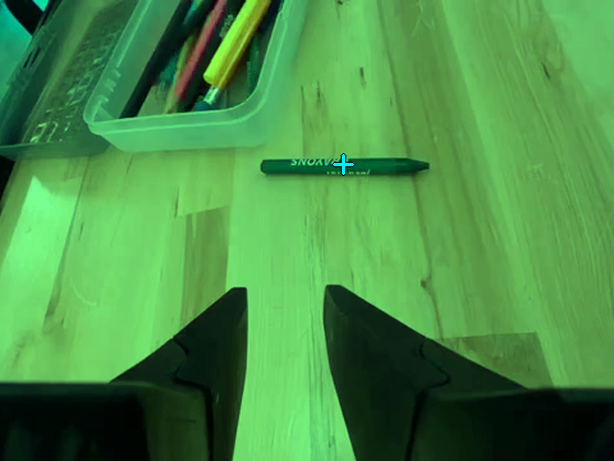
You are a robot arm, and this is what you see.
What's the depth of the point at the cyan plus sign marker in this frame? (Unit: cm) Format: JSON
{"result_cm": 21.4}
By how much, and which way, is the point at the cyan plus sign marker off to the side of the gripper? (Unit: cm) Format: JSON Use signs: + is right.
{"right_cm": 3.8}
